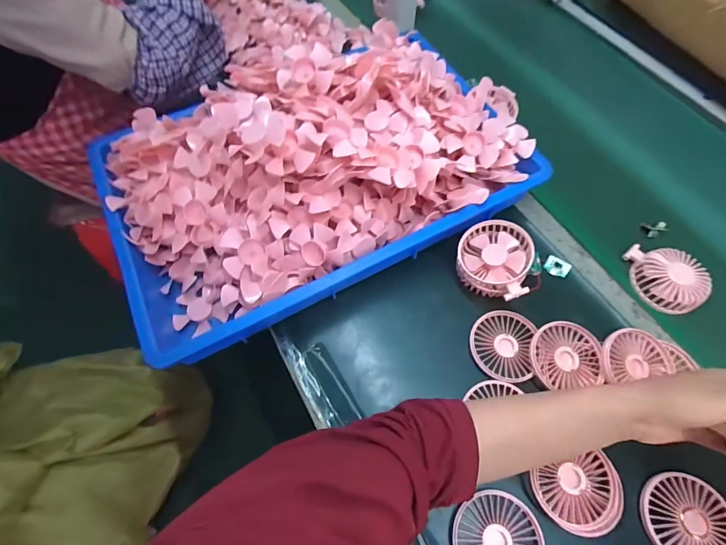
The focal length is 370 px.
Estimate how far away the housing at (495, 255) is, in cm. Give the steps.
Edges: (505, 220), (506, 301)
Actual span ≈ 10.6 cm
Span in pixels = √((506 − 505)² + (301 − 220)²) = 81 px
Distance from the camera = focal length × actual span / span in pixels = 370 × 10.6 / 81 = 48.4 cm
